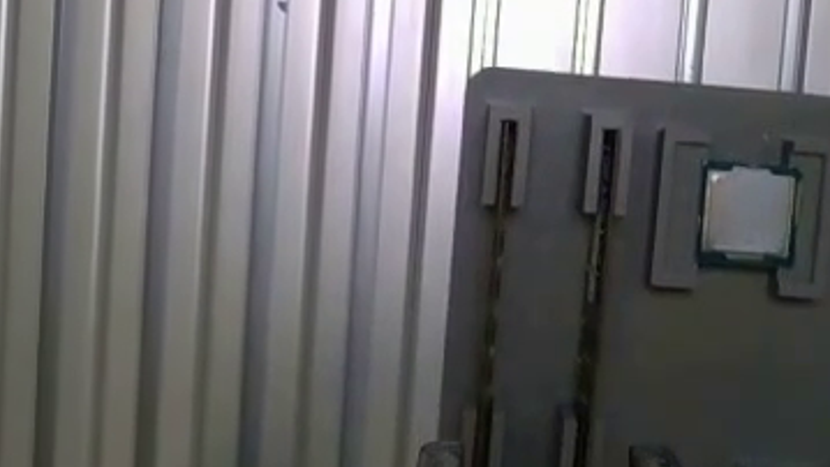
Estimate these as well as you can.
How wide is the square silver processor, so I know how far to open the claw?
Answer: approximately 34 mm
